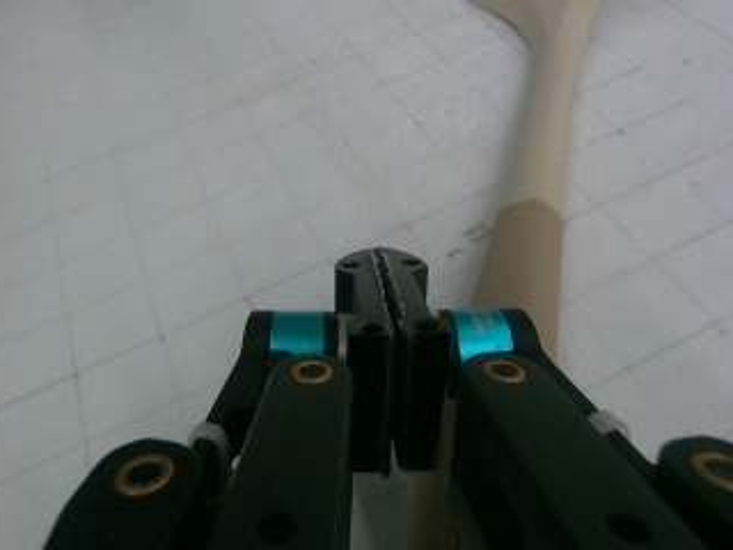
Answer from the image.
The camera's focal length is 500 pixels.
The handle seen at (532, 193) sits 5.5 inches from the camera.
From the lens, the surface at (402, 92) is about 6.7 inches away.
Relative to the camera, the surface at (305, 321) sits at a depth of 3.0 inches.
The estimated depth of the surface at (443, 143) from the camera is 6.1 inches.
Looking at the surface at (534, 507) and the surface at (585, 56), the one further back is the surface at (585, 56).
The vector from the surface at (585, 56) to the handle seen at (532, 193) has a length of 2.6 inches.
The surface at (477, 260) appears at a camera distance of 5.2 inches.
